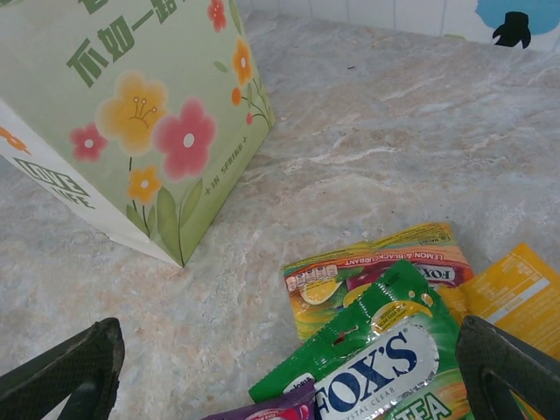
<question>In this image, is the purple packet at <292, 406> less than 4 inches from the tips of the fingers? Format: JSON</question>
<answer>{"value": false}</answer>
